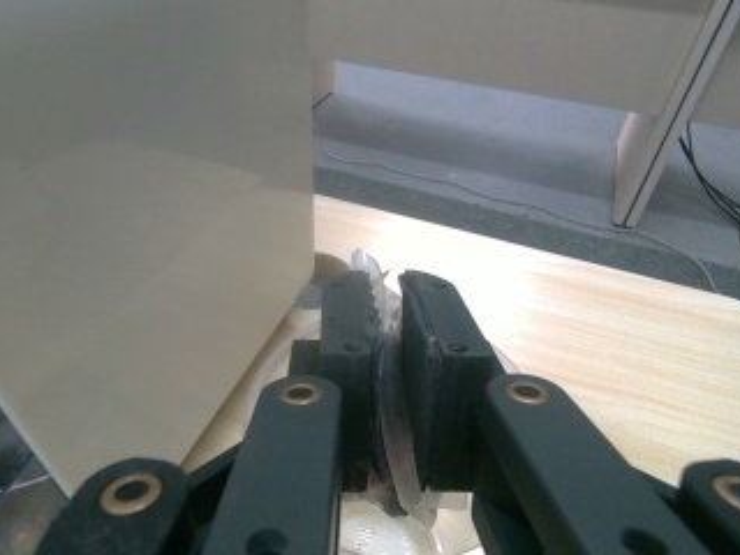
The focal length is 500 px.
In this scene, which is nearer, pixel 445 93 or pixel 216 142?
pixel 216 142

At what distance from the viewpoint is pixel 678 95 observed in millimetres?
1220

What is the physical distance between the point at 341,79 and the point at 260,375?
7.100ft

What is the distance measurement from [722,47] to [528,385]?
4.532 ft

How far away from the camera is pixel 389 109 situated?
1993 mm

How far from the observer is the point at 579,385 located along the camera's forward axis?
9.79 inches

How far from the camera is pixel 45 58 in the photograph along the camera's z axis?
0.286 feet

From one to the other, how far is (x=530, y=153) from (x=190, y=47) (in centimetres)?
179.2

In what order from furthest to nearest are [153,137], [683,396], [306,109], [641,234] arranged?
1. [641,234]
2. [683,396]
3. [306,109]
4. [153,137]

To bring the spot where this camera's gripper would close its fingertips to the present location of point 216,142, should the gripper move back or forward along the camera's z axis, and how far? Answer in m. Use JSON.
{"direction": "forward", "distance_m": 0.035}

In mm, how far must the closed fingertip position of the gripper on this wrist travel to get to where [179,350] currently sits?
82

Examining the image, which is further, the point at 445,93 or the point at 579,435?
the point at 445,93

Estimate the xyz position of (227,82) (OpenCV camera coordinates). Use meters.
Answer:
(-0.042, -0.057, 0.145)

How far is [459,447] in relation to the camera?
7.9cm

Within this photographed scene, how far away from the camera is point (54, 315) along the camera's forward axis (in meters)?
0.106

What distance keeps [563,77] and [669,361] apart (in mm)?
1194

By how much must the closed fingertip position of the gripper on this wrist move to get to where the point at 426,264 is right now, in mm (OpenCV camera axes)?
(33, -14, 198)

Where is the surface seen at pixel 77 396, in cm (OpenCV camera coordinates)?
(-7.3, 3.0, 12.0)

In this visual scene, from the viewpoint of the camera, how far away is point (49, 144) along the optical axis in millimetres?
93

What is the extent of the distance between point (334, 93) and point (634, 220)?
1248mm

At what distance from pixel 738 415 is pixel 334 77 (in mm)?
2124

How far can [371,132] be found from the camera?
1.831 metres

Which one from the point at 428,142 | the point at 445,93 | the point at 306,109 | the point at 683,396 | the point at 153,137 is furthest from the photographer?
the point at 445,93

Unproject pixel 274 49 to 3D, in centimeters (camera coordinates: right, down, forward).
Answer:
(-3.2, -7.6, 16.5)

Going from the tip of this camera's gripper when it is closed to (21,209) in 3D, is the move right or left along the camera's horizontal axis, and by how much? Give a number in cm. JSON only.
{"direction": "left", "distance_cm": 6.8}

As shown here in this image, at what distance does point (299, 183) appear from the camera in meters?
0.217

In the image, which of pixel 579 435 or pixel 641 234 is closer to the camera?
pixel 579 435
